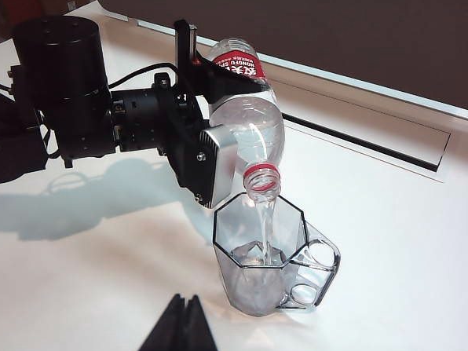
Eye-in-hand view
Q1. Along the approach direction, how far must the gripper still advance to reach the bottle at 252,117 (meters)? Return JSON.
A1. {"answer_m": 0.224}

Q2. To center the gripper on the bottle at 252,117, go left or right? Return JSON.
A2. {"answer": "right"}

